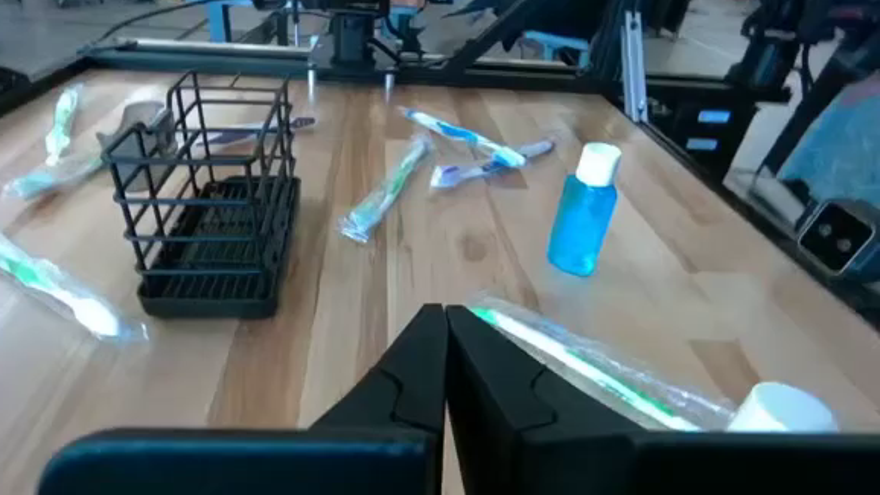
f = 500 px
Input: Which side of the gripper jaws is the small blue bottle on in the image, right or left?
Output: right
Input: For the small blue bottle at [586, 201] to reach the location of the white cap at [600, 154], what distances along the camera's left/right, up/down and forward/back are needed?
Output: 0.004 meters right, 0.027 meters up and 0.010 meters back
